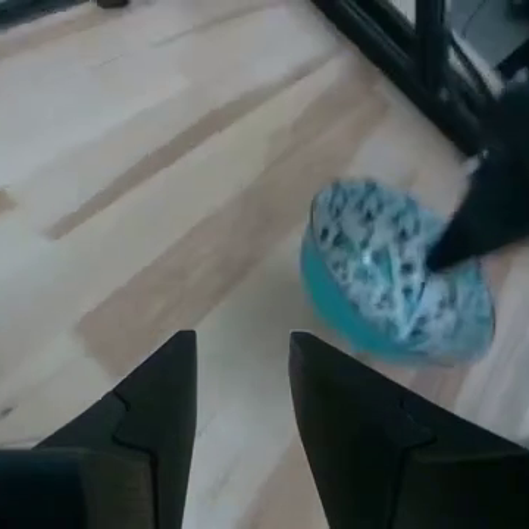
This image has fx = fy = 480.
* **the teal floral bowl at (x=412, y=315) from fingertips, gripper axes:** Right 99 millimetres; down 51 millimetres; forward 122 millimetres.
